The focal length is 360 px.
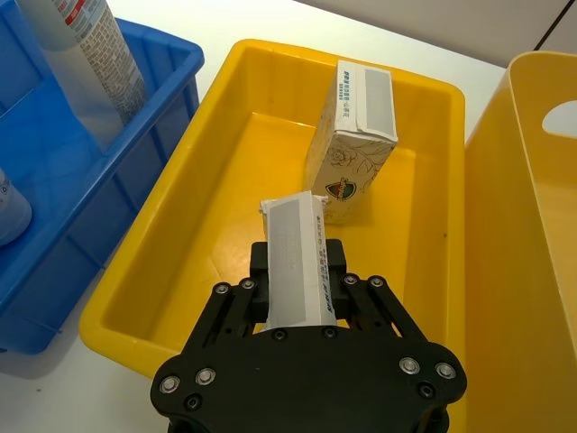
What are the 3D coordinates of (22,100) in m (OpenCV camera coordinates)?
(-0.233, -0.100, 0.306)

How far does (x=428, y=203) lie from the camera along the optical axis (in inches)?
9.82

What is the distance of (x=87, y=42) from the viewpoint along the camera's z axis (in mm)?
199

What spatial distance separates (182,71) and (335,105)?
4.75 inches

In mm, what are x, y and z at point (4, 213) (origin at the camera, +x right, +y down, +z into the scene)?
(-185, -1, 226)

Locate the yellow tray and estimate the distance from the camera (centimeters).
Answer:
(172, 244), 22.4 centimeters

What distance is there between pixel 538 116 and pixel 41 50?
0.32 metres

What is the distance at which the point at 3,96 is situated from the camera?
292 mm

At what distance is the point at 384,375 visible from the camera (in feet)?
0.35

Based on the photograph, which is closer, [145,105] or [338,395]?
[338,395]

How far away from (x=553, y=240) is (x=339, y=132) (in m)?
0.22

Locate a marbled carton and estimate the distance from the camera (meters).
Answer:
(297, 257), 0.147 meters

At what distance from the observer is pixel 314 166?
0.24m

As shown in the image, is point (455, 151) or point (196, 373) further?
point (455, 151)

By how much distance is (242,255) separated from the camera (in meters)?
0.25

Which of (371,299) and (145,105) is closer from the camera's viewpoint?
(371,299)

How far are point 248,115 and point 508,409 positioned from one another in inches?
10.64

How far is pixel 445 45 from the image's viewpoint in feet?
1.33

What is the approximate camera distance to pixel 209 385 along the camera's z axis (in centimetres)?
10.4
